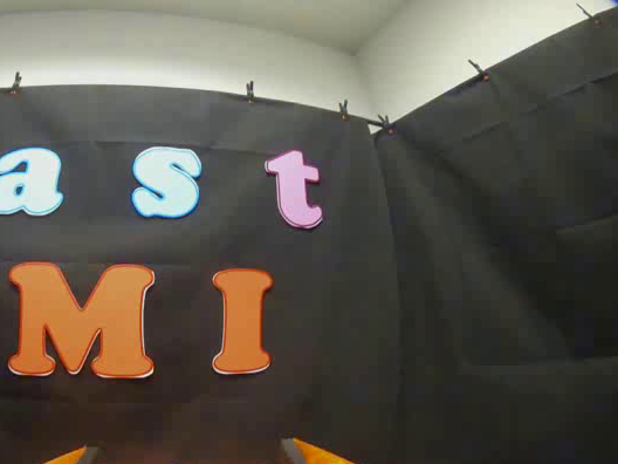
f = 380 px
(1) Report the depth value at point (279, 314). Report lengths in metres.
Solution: 1.071 metres
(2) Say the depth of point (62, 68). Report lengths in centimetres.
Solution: 124.0 centimetres
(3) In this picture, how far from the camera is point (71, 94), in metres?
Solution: 1.098 metres
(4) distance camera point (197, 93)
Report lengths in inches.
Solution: 52.6 inches
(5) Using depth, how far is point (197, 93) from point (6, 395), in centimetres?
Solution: 131.6 centimetres
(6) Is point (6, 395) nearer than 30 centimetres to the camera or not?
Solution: no
